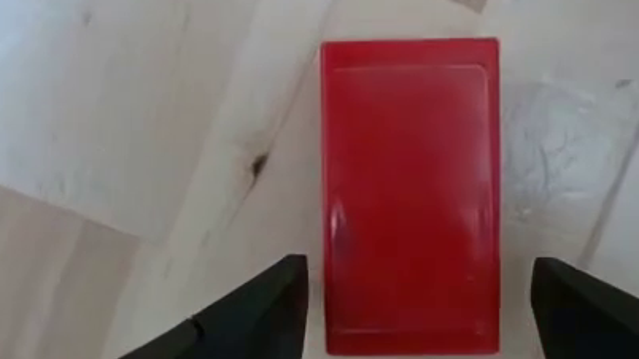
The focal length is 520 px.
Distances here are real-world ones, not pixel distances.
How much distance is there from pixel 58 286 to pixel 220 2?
7.3cm

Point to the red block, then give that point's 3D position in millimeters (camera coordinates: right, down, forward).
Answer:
[410, 196], at (18, 3, 97)

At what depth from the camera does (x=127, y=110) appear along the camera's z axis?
0.391ft

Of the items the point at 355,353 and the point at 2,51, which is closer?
the point at 355,353

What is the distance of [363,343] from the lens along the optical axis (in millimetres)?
100

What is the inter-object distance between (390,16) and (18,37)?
0.268ft

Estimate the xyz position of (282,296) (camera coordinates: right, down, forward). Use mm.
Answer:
(-6, 19, 86)

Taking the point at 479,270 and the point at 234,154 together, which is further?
the point at 234,154

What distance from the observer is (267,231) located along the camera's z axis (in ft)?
0.384

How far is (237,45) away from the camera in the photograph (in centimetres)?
11.7

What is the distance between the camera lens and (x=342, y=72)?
99 millimetres

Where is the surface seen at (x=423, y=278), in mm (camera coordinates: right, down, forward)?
(20, 19, 98)

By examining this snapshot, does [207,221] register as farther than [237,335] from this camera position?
Yes

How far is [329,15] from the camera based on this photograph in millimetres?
115

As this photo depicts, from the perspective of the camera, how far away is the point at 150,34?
11.8 cm

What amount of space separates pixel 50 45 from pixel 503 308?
116mm

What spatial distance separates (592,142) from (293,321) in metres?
0.076

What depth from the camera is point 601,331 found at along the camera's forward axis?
7.4 centimetres
